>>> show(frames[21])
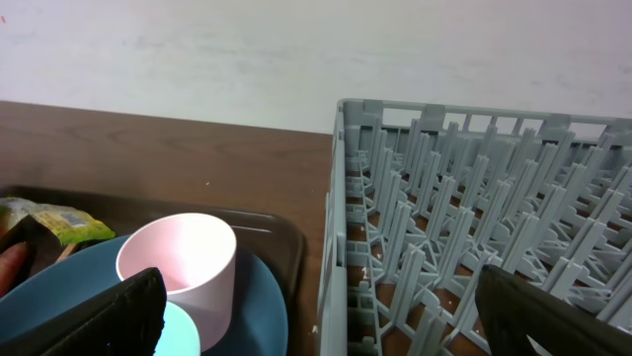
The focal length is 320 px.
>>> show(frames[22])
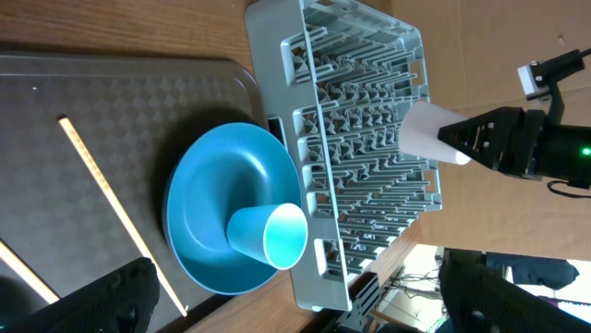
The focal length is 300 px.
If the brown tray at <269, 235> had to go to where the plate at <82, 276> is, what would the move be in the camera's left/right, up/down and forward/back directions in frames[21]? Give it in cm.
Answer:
left by 13.3 centimeters; down by 1.3 centimeters; back by 10.7 centimeters
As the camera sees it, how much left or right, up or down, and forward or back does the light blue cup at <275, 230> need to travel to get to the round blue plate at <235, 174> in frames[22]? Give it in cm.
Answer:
left by 5.5 centimeters; up by 7.3 centimeters; forward by 1.2 centimeters
